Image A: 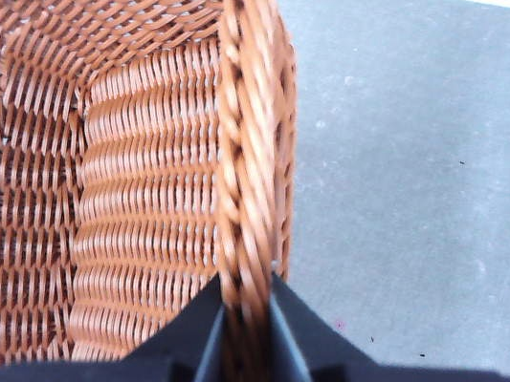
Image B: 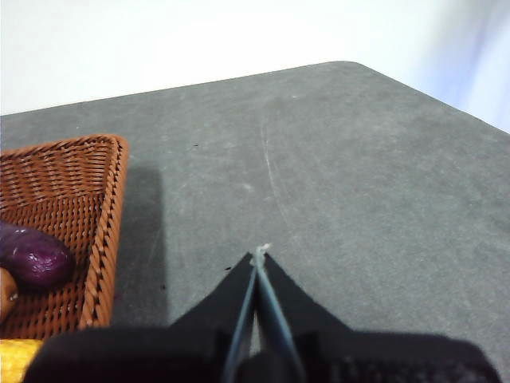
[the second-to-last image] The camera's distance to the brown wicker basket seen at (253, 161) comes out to 11.1 cm.
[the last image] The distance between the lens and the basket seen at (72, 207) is 36.6 cm.
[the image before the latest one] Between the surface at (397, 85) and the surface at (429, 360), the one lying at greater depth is the surface at (397, 85).
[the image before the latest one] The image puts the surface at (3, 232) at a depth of 23.2 cm.
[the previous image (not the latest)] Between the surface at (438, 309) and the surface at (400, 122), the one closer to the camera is the surface at (438, 309).
